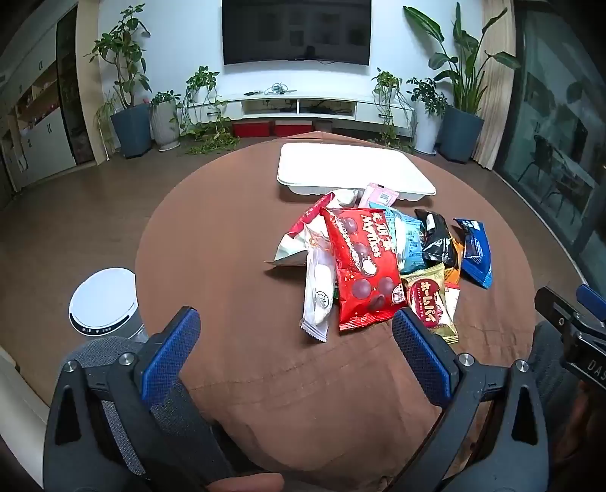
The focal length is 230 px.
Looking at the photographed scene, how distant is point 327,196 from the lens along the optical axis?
1.243 ft

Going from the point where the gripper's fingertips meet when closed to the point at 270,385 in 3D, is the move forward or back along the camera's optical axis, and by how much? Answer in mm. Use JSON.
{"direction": "forward", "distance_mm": 71}

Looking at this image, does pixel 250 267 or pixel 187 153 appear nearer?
pixel 250 267

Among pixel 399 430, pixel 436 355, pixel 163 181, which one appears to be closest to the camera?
pixel 436 355

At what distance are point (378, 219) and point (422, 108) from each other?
2474mm

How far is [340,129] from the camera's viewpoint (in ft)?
7.742

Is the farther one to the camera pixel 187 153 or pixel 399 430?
pixel 187 153

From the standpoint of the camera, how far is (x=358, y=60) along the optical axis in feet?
5.787

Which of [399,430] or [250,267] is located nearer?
[399,430]

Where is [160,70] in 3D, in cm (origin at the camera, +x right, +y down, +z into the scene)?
(-136.6, -173.0, 156.8)

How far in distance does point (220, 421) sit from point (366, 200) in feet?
1.182

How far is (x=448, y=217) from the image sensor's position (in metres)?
0.428

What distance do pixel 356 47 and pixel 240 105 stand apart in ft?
4.397

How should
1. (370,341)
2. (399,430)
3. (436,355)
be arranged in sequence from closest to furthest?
(436,355) → (399,430) → (370,341)

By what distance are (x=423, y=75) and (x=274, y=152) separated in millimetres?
2499

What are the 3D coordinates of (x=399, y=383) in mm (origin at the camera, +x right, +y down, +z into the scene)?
(105, 143, 193)

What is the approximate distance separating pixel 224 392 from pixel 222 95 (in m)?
2.609

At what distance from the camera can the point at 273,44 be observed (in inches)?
62.85

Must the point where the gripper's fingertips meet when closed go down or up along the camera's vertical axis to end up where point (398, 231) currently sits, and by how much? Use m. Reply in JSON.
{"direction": "up", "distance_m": 0.051}

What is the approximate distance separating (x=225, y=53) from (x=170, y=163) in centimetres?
119.6

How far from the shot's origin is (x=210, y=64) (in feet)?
5.441

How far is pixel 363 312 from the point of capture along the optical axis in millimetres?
243

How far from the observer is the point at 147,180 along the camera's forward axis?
63.50 inches

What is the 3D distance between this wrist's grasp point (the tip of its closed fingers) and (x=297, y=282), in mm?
170

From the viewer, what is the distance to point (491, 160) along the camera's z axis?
2111mm

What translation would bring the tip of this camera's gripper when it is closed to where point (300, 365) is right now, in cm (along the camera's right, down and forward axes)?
(0.4, 9.0, 8.7)

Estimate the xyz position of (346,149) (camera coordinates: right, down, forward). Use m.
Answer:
(0.129, -0.245, 0.567)
